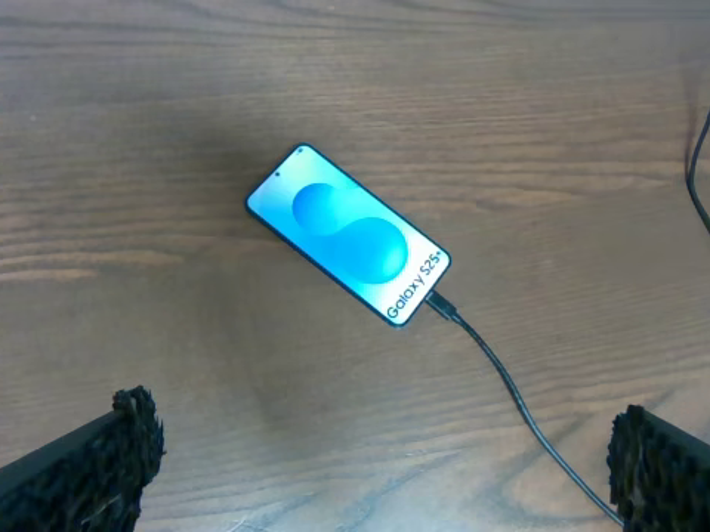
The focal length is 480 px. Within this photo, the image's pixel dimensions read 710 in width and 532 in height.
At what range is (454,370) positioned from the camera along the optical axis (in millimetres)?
363

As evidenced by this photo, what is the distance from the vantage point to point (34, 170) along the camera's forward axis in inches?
14.71

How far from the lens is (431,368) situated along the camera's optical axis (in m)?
0.36

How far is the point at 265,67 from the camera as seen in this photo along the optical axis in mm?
424

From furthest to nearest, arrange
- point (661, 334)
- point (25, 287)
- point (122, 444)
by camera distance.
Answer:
point (661, 334) → point (25, 287) → point (122, 444)

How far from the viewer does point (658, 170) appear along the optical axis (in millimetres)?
442

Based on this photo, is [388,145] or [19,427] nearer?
[19,427]

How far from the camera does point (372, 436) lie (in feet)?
1.12

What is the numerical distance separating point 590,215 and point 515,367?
0.16 m

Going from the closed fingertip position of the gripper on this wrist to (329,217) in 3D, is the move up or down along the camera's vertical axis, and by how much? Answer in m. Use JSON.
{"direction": "up", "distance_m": 0.071}

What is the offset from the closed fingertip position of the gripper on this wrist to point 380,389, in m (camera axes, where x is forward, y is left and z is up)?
(0.258, -0.014, -0.057)

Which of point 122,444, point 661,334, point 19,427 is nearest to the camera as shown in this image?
point 122,444

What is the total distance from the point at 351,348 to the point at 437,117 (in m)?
0.22

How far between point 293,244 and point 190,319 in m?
0.09

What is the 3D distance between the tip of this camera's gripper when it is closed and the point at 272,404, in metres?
0.26

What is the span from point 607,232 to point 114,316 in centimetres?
40.5

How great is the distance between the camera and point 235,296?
36.2 cm

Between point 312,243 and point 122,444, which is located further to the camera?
point 312,243

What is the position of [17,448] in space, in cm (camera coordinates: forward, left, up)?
(31.8, 21.5, -11.6)

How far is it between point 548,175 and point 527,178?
0.070ft

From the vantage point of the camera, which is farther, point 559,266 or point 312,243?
point 559,266

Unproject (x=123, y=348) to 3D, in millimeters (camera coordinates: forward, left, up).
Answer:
(343, 160, -57)

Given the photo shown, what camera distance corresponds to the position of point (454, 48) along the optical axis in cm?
45.6

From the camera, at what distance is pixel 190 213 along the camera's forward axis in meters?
0.38

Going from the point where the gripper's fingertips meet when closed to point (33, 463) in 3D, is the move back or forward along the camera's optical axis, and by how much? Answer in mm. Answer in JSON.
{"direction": "back", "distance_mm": 23}

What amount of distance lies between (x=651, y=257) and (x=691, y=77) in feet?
0.74

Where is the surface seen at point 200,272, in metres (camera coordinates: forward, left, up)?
(0.364, 0.114, -0.005)
